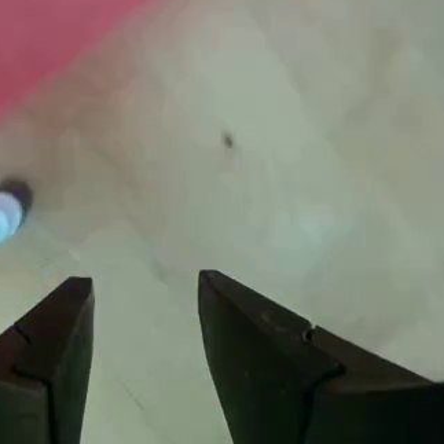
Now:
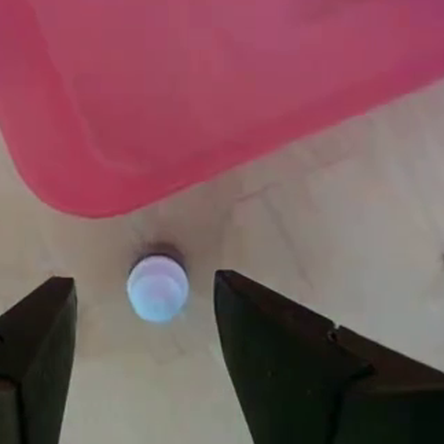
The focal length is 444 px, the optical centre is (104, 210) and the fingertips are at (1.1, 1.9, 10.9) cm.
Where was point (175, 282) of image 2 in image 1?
[2, 210]
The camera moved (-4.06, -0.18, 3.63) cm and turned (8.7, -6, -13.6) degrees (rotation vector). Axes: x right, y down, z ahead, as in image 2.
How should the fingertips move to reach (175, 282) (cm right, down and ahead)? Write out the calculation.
Match in image 1: (2, 210)
Lens distortion: small
With the camera's turn undone = (2, 210) rotated by (-8.7, 6, 13.6) degrees = (44, 258)
Shift in x = 44 − 175 = -131 px
Pixels from centre = 44 − 104 = -60 px
Depth = (focal length × move right − pixels from centre × move ahead) ÷ shift = (444 × (-4.06) − (-60) × 3.63) ÷ (-131) = (-1802.64 − (-217.8)) ÷ (-131) = -1584.84 ÷ (-131) = 12.1 cm
Right of the camera = (x − centre x) × depth ÷ focal length = (175 − 104) × 12.1 ÷ 444 = 1.9 cm
Down from the camera = (y − centre y) × depth ÷ focal length = (282 − 210) × 12.1 ÷ 444 = 2.0 cm
From the fingertips = (right, down, depth) − fingertips = (1.9, 2.0, 12.1) − (1.1, 1.9, 10.9) = (0.8, 0.1, 1.2) cm
Between the fingers? maybe
